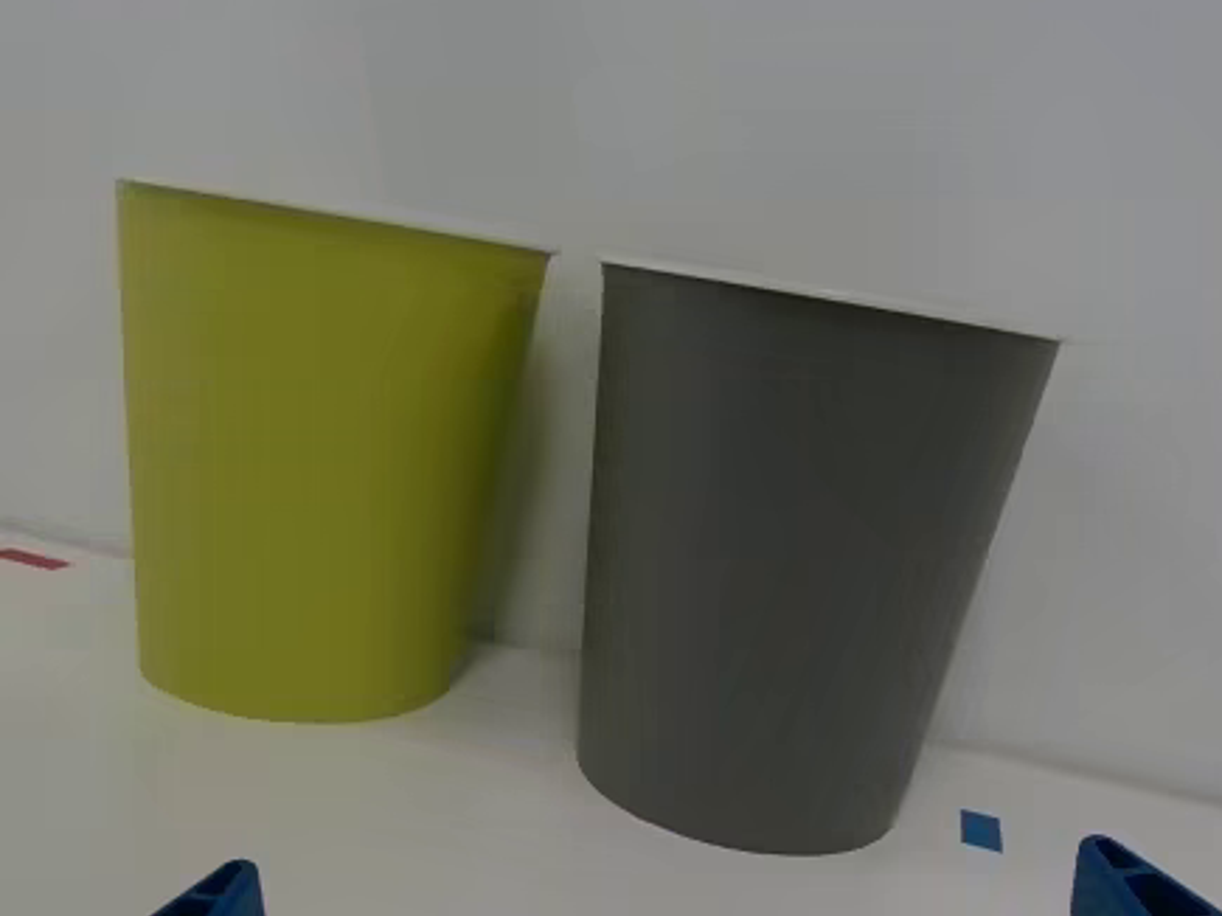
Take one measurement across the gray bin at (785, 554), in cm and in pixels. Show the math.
Real size: about 16.1 cm
Edges: (591, 540), (965, 605)
Size in pixels = sqrt((965 - 591)^2 + (605 - 540)^2) = 380 px
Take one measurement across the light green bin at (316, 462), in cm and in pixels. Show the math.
Real size: about 16.3 cm
Edges: (129, 439), (490, 497)
Size in pixels = sqrt((490 - 129)^2 + (497 - 439)^2) = 366 px
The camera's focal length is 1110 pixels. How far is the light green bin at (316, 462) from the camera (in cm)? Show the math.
Depth = focal length * real size / size in pixels = 1110 * 16.3 / 366 = 49.4 cm
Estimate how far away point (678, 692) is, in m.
0.453
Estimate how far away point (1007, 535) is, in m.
0.596
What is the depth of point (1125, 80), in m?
0.525
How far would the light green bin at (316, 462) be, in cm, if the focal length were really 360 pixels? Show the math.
Depth = focal length * real size / size in pixels = 360 * 16.3 / 366 = 16.0 cm
